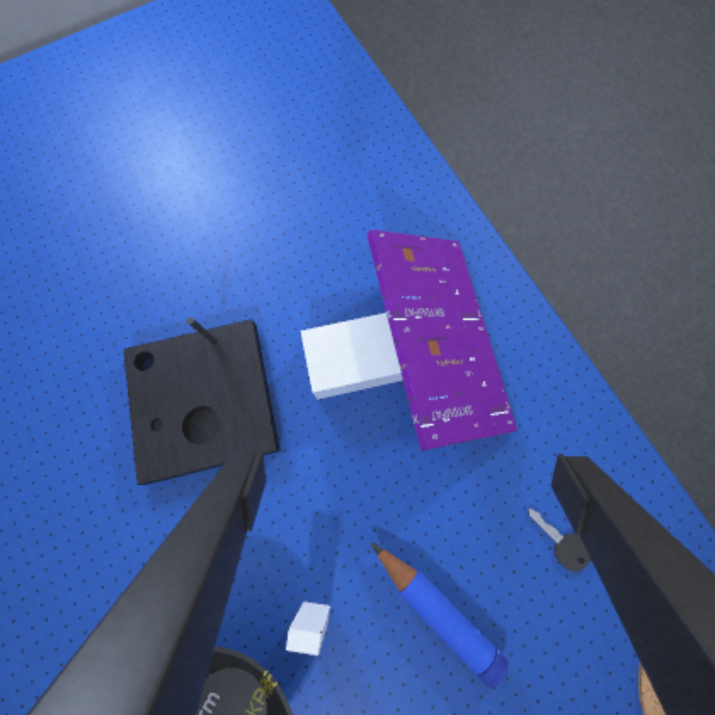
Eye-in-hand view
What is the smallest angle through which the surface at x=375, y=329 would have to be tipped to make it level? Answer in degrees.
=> 0 degrees.
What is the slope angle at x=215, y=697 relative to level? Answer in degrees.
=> 0 degrees.
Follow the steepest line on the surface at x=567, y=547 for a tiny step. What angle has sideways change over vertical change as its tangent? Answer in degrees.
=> 89 degrees.
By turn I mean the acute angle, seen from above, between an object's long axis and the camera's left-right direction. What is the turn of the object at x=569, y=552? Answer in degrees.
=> 46 degrees.
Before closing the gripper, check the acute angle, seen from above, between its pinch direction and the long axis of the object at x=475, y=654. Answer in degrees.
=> 43 degrees.
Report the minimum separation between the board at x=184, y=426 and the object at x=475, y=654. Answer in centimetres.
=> 8 cm.
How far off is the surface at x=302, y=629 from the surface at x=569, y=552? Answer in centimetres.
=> 17 cm.
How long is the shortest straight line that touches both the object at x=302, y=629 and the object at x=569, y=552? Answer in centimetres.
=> 14 cm.
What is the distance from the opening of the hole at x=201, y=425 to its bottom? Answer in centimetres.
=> 1 cm.
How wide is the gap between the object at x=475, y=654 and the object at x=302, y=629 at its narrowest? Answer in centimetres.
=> 4 cm.
